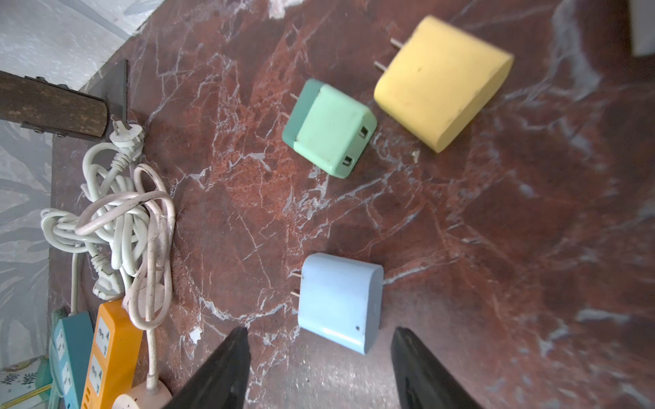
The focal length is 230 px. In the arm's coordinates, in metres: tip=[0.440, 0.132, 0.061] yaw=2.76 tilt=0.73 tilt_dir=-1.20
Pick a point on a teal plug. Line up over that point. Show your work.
Teal plug: pixel (331, 125)
Where the gripper would land: (351, 312)
Error right in the image ≈ -0.014 m
Error up in the image ≈ 0.096 m
Image right, in the arm's axes = (cos(yaw), sin(yaw)) = (cos(2.76), sin(2.76)) = (-0.928, 0.372)
Image up, in the arm's axes = (-sin(yaw), cos(yaw)) = (-0.372, -0.928)
Move = error right × image right + error up × image up = -0.014 × (-0.928, 0.372) + 0.096 × (-0.372, -0.928) = (-0.023, -0.094) m
New position = tip + move = (0.440, 0.132) + (-0.023, -0.094) = (0.417, 0.038) m
Length of the move = √((-0.023)² + (-0.094)²) = 0.097 m
Lined up already (within 0.02 m)? 0.097 ≥ 0.02, so no
